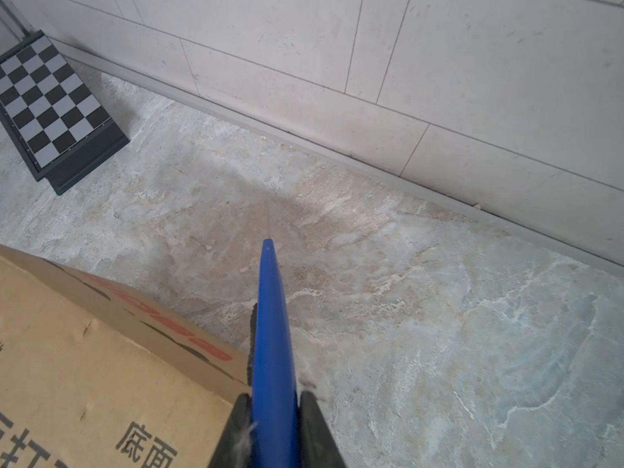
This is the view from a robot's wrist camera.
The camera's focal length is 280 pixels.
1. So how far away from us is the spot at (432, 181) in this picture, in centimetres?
Estimated at 40.1cm.
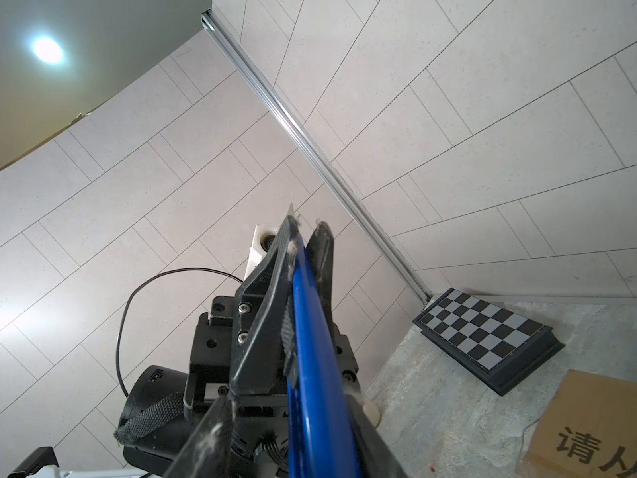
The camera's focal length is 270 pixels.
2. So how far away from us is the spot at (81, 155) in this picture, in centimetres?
Estimated at 58.3cm.
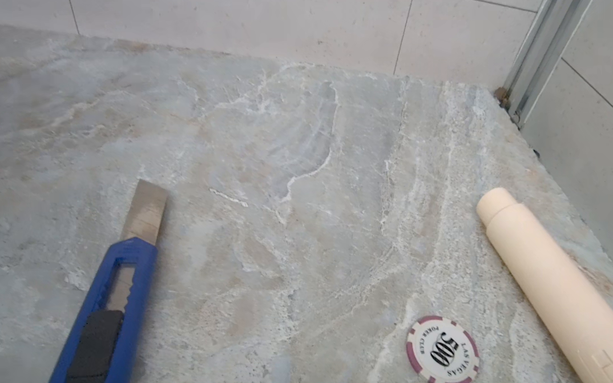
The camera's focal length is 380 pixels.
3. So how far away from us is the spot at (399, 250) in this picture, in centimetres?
Estimated at 24.3cm.
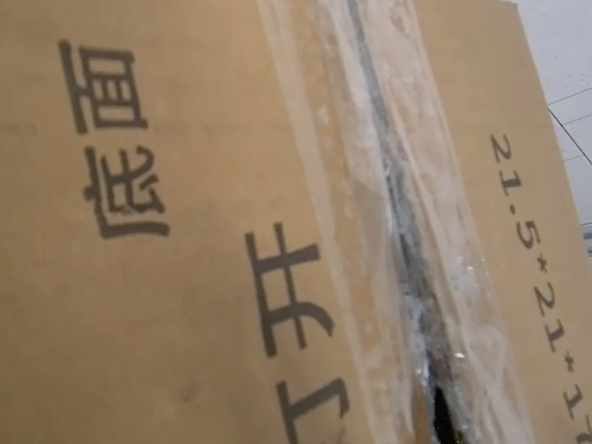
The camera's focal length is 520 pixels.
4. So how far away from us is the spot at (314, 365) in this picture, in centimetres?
Estimated at 8.8cm.
